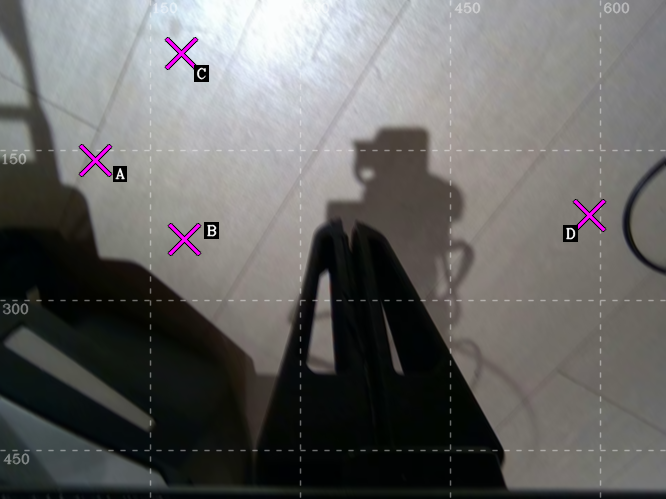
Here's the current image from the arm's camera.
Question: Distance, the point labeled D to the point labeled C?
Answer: Roughly 0.452 m.

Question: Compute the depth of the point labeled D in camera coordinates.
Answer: 0.495 m, roughly.

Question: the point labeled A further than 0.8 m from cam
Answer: No.

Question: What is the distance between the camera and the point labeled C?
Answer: Estimated at 0.419 m.

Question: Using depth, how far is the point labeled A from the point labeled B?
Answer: It's about 0.121 m.

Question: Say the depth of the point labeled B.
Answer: Approximately 0.491 m.

